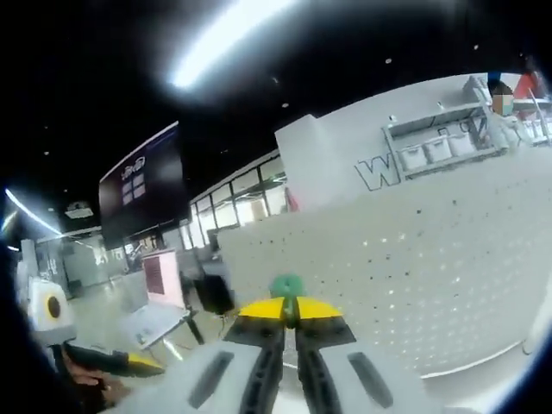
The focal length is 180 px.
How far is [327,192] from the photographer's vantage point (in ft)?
8.788

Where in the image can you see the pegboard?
(414, 267)

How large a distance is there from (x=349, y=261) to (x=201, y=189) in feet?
19.280

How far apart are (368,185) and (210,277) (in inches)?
105.11

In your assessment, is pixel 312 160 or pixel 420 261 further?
pixel 312 160

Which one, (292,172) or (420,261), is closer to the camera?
(420,261)

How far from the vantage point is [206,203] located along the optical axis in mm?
5588

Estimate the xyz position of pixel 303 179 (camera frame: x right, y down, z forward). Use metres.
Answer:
(0.247, -0.506, 2.865)

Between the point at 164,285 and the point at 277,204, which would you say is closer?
the point at 164,285

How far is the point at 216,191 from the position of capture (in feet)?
17.381

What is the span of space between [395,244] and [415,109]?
9.432 feet

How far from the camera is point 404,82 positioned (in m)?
1.818

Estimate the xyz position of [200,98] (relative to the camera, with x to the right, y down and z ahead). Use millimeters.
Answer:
(-1135, -1473, 1845)

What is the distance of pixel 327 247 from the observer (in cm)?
25.8

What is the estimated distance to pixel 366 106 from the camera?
231.5 cm

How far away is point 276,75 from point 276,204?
279.0 centimetres

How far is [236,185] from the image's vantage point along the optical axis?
4770 millimetres

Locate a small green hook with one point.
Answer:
(287, 285)

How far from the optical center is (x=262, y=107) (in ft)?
7.791
